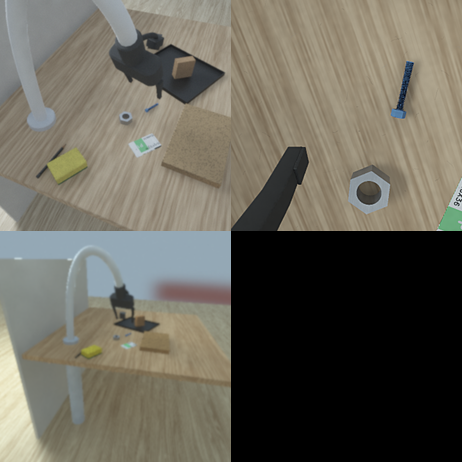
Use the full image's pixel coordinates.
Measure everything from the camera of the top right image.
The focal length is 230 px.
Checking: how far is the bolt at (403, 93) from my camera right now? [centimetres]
21.8 cm
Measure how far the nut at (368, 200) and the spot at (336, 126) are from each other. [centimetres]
8.2 cm
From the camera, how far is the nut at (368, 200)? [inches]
9.1 in
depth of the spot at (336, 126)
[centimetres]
24.1 cm
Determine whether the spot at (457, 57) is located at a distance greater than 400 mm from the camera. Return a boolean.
false
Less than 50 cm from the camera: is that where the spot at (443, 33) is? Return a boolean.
true
